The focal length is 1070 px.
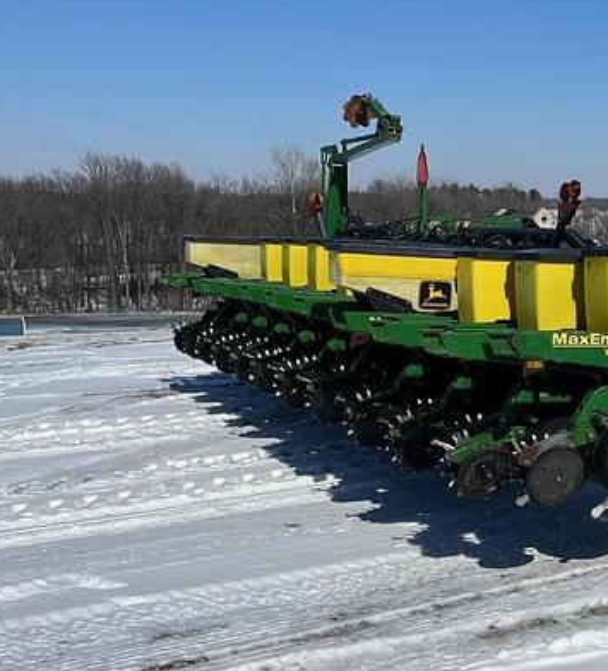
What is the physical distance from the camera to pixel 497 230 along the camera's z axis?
8.22 metres

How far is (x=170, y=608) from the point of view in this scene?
4.98 meters

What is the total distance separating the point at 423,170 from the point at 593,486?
11.6 ft

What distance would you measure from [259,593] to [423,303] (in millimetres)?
1754

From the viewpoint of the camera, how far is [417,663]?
4.17 meters

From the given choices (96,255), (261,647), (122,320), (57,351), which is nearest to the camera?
(261,647)

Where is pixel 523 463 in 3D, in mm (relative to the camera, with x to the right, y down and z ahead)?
(984, 573, 4730)

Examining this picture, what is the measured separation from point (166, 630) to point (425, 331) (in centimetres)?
184

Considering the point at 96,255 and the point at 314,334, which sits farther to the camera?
the point at 96,255

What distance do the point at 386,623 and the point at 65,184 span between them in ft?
169

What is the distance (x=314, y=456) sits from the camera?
786 cm

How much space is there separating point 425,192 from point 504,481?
541 centimetres

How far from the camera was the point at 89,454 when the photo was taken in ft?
27.5

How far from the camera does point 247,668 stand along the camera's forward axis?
422 centimetres

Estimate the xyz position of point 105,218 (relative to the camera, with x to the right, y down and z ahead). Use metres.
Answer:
(-9.21, -5.45, 50.62)

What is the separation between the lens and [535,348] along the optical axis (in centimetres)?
482

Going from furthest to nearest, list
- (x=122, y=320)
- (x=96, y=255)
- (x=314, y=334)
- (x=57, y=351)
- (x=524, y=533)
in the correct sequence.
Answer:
(x=96, y=255), (x=122, y=320), (x=57, y=351), (x=314, y=334), (x=524, y=533)

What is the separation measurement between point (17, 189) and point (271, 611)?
50.7 meters

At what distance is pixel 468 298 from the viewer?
213 inches

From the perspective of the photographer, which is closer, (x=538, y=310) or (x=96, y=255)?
(x=538, y=310)

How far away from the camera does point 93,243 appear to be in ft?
165

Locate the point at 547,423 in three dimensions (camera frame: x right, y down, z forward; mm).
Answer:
(1132, 410, 4904)

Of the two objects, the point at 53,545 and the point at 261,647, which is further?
the point at 53,545
